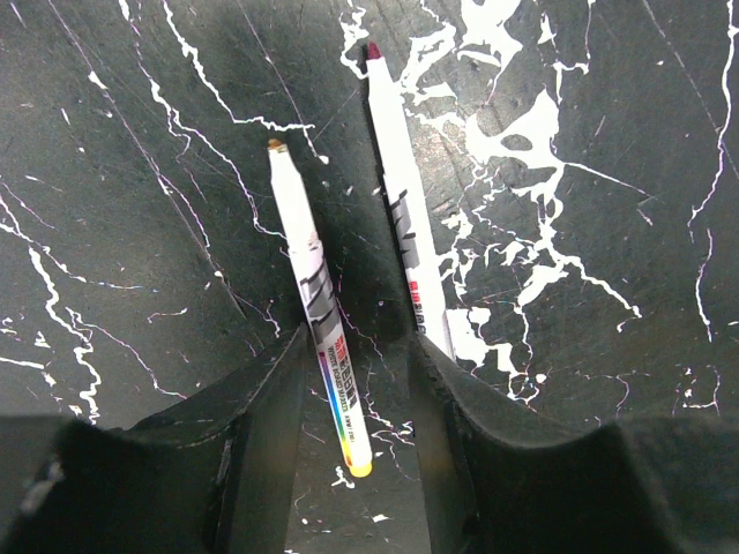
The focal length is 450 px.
The range from the camera to the spot at 688,302 is 6.7 inches.
Seen from the camera, the dark-red-tipped pen located at 404,221 lies at a depth of 5.1 inches.
From the viewpoint of this photo, the yellow-ended pen located at 313,294 is 5.4 inches away.
The camera is separated from the spot at 602,128 by 5.2 inches.
The estimated depth of the spot at 698,384 from the camera is 7.5 inches.
Going straight from the dark-red-tipped pen located at 404,221 to the spot at 158,522 covers 3.8 inches.
